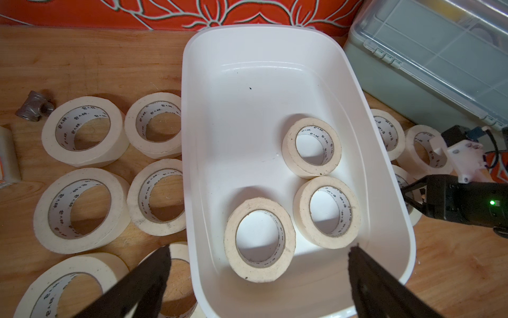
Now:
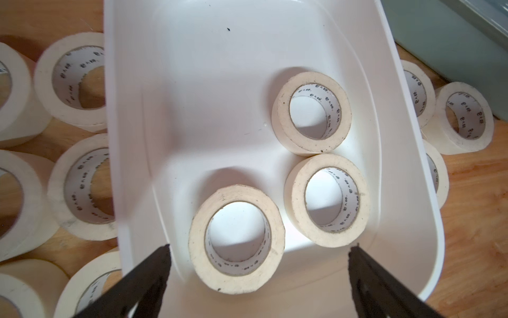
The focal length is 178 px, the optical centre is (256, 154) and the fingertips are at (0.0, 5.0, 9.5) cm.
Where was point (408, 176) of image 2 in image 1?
[385, 193]
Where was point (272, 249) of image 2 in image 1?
[286, 247]
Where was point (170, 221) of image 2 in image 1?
[208, 225]
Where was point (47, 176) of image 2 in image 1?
[127, 187]
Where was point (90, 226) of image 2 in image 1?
[154, 225]
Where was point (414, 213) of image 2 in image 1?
[393, 222]
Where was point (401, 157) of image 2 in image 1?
[379, 179]
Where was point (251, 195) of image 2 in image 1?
[269, 205]
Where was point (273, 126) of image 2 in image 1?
[283, 156]
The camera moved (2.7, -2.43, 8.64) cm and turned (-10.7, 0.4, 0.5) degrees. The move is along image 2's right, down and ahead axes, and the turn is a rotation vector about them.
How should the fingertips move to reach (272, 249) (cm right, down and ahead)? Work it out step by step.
Same point in image 1: (286, 247)
Lens distortion: small
Corrected for the turn = (286, 247) rotated by (10.7, -0.4, -0.5) degrees = (283, 208)
Disparity in y = 208 - 249 = -41 px
Pixels from centre = 208 - 154 = 54 px
Depth = (focal length · move down - pixels from centre · move ahead) / disparity = (178 · (-2.43) - 54 · 8.64) / (-41) = (-432.54 - 466.56) / (-41) = -899.1 / (-41) = 21.9 cm
Right of the camera ≈ 2.1 cm
Down from the camera ≈ 10.9 cm
From the fingertips = (right, down, depth) - fingertips = (2.1, 10.9, 21.9) - (0.0, 5.0, 9.5) = (2.1, 5.9, 12.4) cm
Is that point where the fingertips would close? no
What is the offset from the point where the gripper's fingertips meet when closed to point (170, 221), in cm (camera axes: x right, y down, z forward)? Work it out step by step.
Same point in image 1: (208, 225)
Lens distortion: small
Corrected for the turn = (208, 225) rotated by (10.7, -0.4, -0.5) degrees = (210, 189)
Disparity in x = 210 - 170 = 40 px
Pixels from centre = 210 - 256 = -46 px
Depth = (focal length · move right - pixels from centre · move ahead) / disparity = (178 · 2.7 - (-46) · 8.64) / 40 = (480.6 - (-397.44)) / 40 = 878.04 / 40 = 22.0 cm
Right of the camera ≈ -10.5 cm
Down from the camera ≈ 7.8 cm
From the fingertips = (right, down, depth) - fingertips = (-10.5, 7.8, 22.0) - (0.0, 5.0, 9.5) = (-10.5, 2.8, 12.5) cm
Is that point where the fingertips would close? no
